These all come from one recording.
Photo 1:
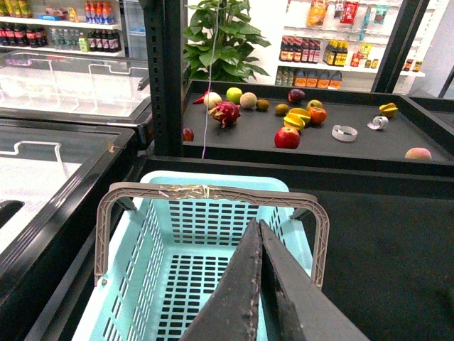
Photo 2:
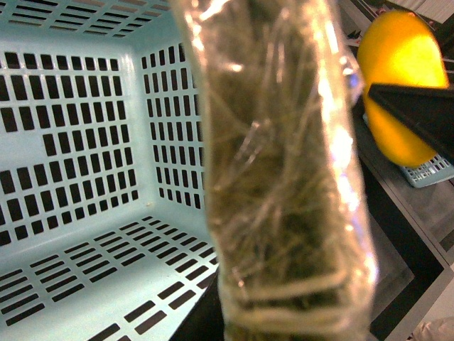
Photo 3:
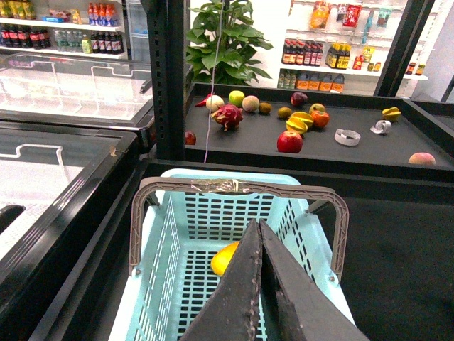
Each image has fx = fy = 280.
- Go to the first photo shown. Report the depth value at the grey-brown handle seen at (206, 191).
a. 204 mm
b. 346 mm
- b
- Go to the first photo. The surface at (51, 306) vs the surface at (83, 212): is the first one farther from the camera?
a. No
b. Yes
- a
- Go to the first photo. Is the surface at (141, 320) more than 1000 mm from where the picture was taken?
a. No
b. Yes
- a
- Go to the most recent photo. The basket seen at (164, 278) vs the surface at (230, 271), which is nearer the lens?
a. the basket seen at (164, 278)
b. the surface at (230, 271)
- b
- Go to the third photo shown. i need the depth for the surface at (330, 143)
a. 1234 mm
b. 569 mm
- a
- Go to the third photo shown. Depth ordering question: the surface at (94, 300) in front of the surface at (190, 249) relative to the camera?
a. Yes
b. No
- a
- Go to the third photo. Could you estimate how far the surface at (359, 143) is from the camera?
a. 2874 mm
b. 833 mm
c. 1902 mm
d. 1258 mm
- d
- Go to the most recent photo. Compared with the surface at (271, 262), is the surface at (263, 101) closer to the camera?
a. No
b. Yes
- a
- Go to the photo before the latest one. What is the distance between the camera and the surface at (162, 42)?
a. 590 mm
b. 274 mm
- b
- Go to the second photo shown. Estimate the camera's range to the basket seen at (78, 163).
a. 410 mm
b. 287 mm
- b
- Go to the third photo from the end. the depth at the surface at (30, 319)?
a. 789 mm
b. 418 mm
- b
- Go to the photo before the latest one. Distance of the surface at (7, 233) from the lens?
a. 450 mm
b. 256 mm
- b
